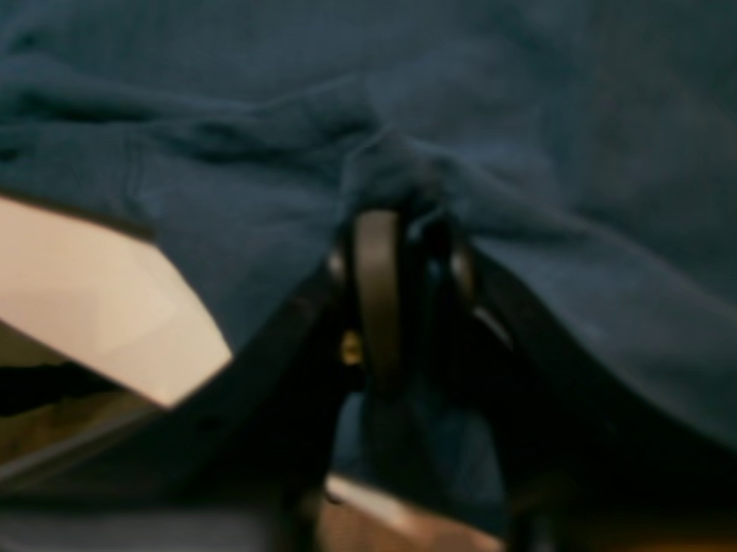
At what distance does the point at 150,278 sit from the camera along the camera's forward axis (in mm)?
146

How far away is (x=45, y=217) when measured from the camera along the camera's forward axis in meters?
0.157

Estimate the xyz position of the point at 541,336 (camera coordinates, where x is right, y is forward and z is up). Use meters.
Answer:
(0.030, 0.070, -0.011)

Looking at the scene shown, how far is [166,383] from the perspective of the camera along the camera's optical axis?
0.147 metres

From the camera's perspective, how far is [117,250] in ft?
0.489

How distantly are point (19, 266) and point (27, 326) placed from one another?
0.072 ft

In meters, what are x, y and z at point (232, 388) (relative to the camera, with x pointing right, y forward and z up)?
(-0.020, 0.067, -0.017)

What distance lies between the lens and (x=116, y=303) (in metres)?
0.152

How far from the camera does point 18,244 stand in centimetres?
16.3

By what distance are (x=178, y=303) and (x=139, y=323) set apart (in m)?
0.018

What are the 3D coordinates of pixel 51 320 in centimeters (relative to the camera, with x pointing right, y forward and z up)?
(-11.0, 16.1, -1.6)

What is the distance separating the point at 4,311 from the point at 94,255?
0.046 meters

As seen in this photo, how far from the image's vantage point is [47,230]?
6.22 inches

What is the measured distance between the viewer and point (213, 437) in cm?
5.6

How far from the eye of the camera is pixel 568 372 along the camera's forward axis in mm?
62
